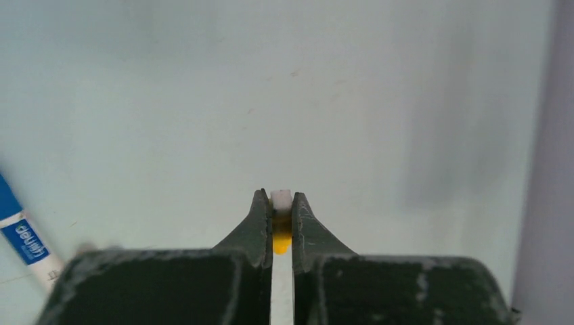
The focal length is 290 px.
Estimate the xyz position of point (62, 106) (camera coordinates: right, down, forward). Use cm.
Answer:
(-14.8, -3.7, 18.8)

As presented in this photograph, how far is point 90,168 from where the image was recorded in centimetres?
20.0

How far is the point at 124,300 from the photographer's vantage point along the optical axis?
31 millimetres

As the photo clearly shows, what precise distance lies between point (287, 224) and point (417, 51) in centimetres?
33.7

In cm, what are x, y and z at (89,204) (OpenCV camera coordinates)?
(-14.1, 2.9, 20.3)

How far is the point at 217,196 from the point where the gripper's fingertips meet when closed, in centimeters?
12.0

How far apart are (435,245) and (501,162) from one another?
0.225 meters

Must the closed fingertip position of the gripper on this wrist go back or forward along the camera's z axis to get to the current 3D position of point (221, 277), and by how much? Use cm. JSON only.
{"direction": "back", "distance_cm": 11.2}

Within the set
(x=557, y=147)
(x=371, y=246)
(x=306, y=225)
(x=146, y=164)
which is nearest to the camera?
(x=306, y=225)

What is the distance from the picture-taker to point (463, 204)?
18.90 inches

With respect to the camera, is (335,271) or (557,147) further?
(557,147)

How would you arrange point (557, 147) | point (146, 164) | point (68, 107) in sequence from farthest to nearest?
point (557, 147) > point (146, 164) > point (68, 107)

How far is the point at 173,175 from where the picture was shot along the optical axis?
0.231 meters

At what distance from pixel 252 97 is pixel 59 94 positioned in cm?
13.7

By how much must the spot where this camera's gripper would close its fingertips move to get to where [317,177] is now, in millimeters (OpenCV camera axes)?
(32, -3, 158)

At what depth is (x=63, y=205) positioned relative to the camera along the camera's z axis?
0.640 ft

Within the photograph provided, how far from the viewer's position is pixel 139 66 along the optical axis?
20.7 cm

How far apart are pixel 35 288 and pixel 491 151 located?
62.1 centimetres

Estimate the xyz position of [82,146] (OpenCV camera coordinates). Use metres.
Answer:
(-0.140, -0.011, 0.196)

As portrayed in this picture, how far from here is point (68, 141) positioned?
0.192m

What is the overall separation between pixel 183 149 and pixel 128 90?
0.057 metres

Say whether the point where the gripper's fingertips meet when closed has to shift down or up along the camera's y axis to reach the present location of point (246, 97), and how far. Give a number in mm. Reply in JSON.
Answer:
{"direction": "up", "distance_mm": 75}

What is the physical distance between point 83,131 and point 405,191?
362mm

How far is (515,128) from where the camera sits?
54.3 cm

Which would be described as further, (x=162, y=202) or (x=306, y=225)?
(x=162, y=202)

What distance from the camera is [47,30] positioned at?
17.9 cm

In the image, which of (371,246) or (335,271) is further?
(371,246)
